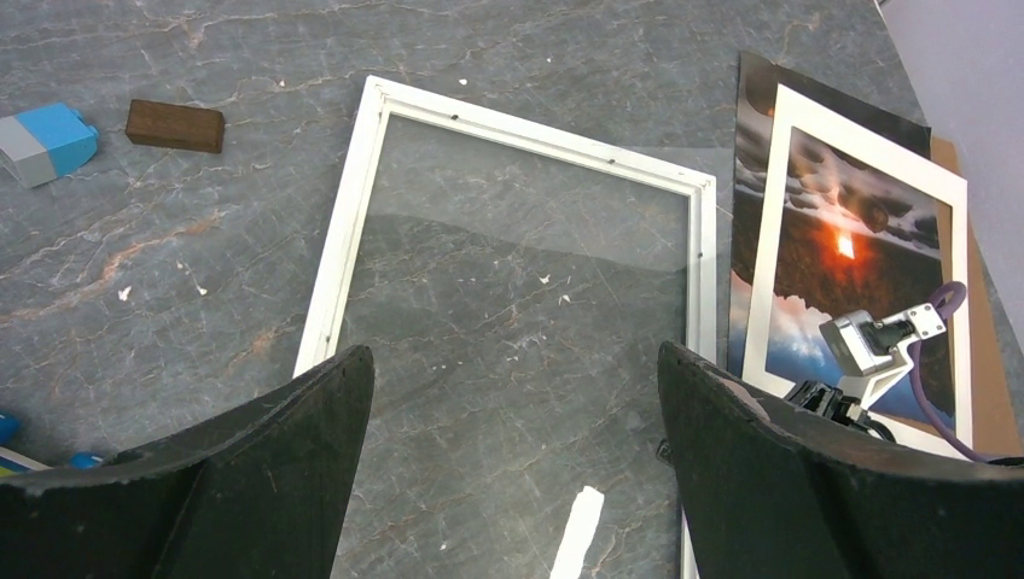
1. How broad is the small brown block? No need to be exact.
3 centimeters
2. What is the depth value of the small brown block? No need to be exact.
38 centimeters
